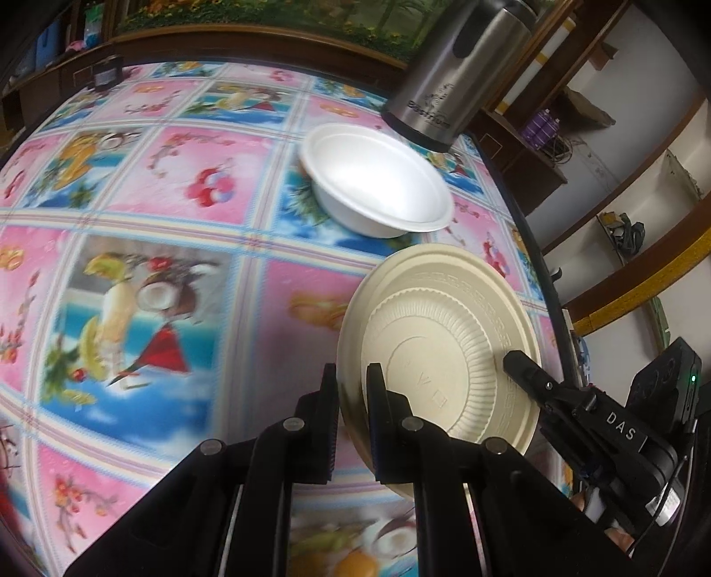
what's the real distance the desk at (178, 231) to the surface at (305, 306)
(Unit: mm)
Somewhere around 103mm.
Which one is closer to the lens, the surface at (132, 397) or the surface at (453, 339), in this image?
That's the surface at (132, 397).
Guess how far the desk at (178, 231) is from the lens. (Unit: mm)
154mm or so.
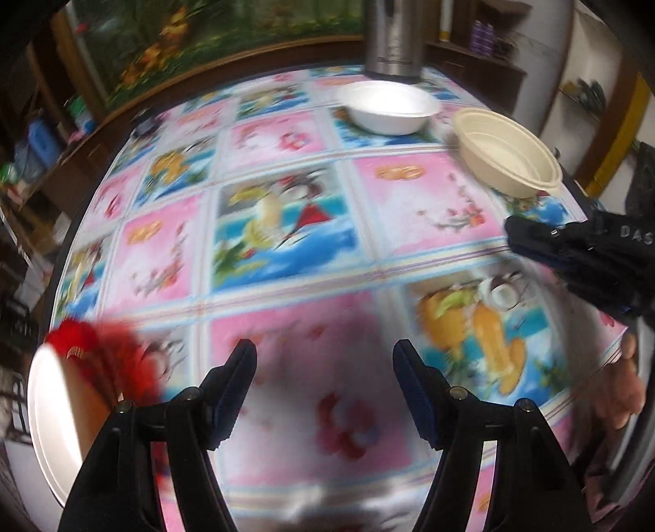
what's the real distance the cream ribbed plastic-looking bowl at (508, 151) to the matt white foam-looking round bowl at (387, 107)
(Unit: mm)
Somewhere around 179mm.
Which one is closer to the lens, the matt white foam-looking round bowl at (387, 107) or the cream ribbed plastic-looking bowl at (508, 151), in this image?
That's the cream ribbed plastic-looking bowl.
Guess how far the table at (286, 228) is from the lens. (Unit: mm)
210mm or so.
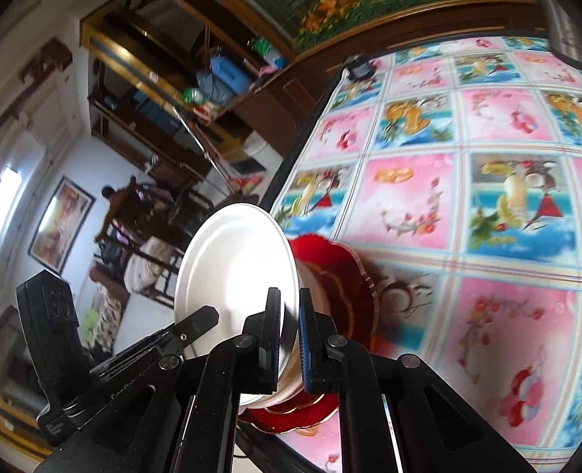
what's the real distance the white foam bowl at (231, 264) to the red scalloped plate at (328, 264)
(Unit: mm)
Somewhere around 91mm.
Which one is closer to the lens, the red scalloped plate at (328, 264) or the white foam bowl at (231, 264), in this image?
That's the white foam bowl.
Guess how far the surface at (273, 307) is from the lens. (Unit: mm)
101mm or so.
